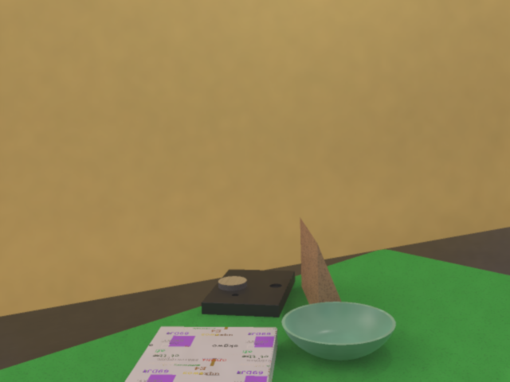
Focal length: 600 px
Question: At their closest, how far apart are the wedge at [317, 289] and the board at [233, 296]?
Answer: 1.2 centimeters.

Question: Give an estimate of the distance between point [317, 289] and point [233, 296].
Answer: 11.6 centimeters.

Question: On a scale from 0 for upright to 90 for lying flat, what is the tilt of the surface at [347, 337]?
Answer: 89 degrees.

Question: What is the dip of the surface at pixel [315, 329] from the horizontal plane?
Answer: 35 degrees.

